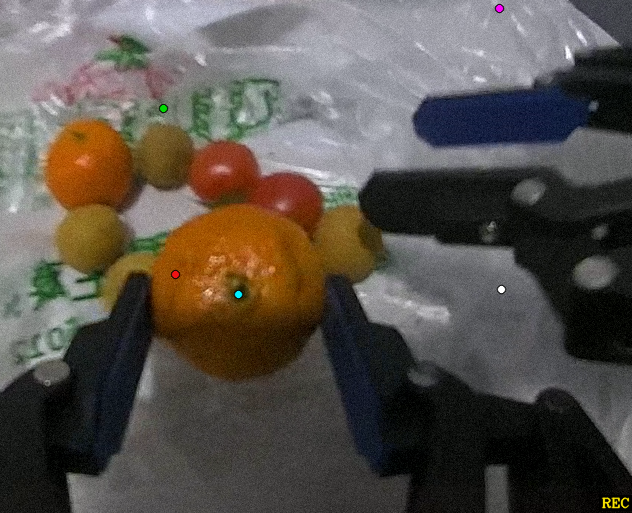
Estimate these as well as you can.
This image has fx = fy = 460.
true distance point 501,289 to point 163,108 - 16.7 centimetres
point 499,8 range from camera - 16.5 centimetres
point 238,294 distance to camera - 10.1 centimetres
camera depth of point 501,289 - 16.8 centimetres
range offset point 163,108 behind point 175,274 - 9.4 centimetres
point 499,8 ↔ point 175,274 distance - 16.6 centimetres
